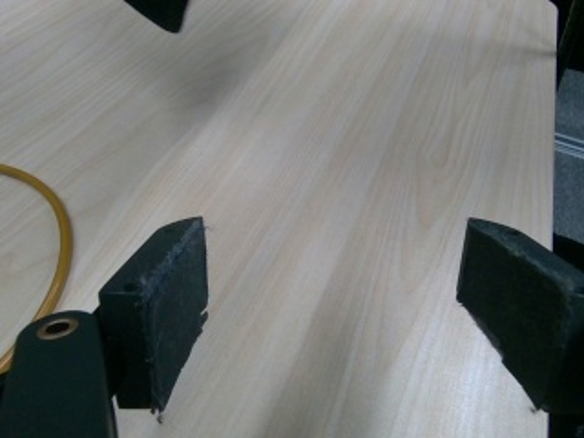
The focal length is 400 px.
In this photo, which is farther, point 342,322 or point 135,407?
point 342,322

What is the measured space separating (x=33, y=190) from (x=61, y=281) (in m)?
0.067

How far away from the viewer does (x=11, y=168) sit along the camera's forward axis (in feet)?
0.756

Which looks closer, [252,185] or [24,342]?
[24,342]

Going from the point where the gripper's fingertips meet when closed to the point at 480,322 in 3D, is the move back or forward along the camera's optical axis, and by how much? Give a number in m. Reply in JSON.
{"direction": "back", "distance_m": 0.021}

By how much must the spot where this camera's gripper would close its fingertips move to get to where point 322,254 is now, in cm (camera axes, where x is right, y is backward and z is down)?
(0.4, -9.5, 1.1)

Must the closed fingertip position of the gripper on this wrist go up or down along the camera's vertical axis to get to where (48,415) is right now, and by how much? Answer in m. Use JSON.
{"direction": "down", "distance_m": 0.017}

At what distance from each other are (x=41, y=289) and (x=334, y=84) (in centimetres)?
23.0

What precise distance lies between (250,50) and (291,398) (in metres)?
0.267

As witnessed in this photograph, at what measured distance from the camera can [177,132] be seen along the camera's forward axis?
0.852ft

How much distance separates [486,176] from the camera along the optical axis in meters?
0.248

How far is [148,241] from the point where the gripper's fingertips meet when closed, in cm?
5.0

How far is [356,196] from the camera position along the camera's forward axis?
23.3cm

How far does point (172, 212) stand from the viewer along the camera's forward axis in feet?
0.723

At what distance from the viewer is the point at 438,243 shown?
0.215m

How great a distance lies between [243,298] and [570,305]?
14.6 cm

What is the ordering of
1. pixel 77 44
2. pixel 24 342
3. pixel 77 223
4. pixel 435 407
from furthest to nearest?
1. pixel 77 44
2. pixel 77 223
3. pixel 435 407
4. pixel 24 342

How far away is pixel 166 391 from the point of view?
77 mm

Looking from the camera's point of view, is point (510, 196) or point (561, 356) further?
point (510, 196)

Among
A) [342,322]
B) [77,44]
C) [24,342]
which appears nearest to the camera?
[24,342]

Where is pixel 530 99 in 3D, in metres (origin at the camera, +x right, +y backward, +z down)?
(0.183, -0.298, -0.092)

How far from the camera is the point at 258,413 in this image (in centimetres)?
16.1

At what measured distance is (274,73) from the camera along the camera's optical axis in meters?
0.303

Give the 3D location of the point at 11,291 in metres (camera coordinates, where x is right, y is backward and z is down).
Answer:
(-0.132, -0.188, 0.034)

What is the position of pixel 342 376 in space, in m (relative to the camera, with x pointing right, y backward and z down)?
(0.022, -0.171, 0.069)

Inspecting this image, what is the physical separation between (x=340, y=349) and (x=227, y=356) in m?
0.050
